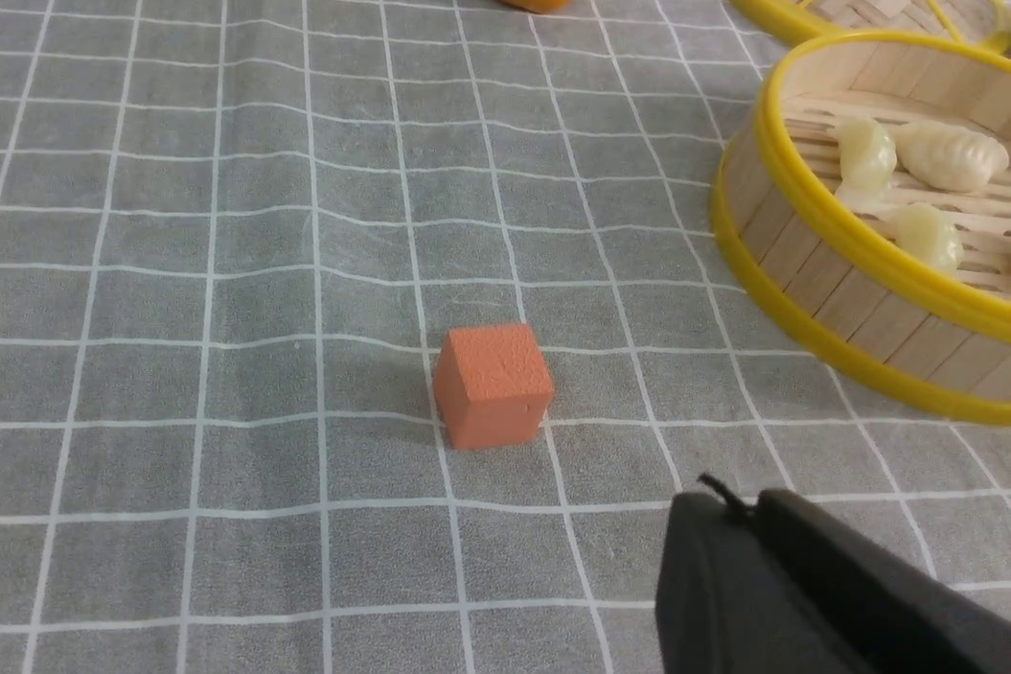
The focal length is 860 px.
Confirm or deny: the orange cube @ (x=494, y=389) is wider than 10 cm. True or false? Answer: False.
